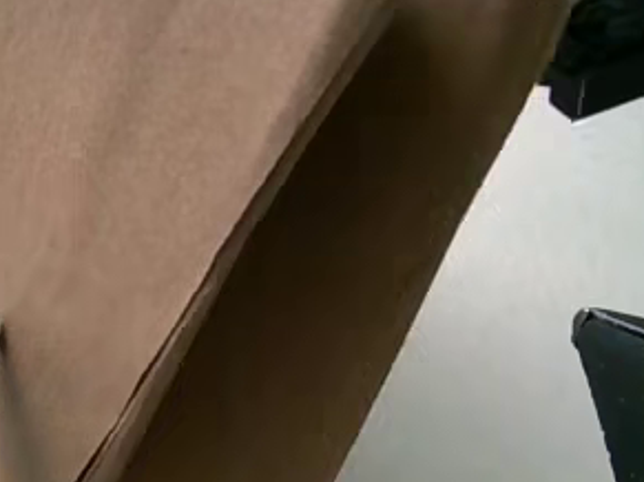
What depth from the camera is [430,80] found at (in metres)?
0.078

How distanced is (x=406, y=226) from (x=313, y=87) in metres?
0.021

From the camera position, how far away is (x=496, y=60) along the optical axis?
76mm

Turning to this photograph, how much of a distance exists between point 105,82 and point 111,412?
3.5 centimetres

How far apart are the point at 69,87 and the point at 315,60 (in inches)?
1.50

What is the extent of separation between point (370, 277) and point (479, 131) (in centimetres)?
1.8

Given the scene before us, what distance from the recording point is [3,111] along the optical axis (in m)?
0.105

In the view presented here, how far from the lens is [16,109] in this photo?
10.3cm

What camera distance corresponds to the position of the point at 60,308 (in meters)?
0.093

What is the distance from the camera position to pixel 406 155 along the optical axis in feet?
0.270

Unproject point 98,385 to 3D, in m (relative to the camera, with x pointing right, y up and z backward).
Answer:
(-0.023, -0.015, -0.086)

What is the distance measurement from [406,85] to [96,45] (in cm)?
3.5

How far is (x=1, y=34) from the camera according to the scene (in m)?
0.106

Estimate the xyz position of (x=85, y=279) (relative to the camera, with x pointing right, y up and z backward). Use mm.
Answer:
(-25, -4, -90)

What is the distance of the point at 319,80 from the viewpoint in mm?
70

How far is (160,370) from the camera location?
0.082 m

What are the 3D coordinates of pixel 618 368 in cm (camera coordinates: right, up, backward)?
(3.2, -1.4, -10.0)
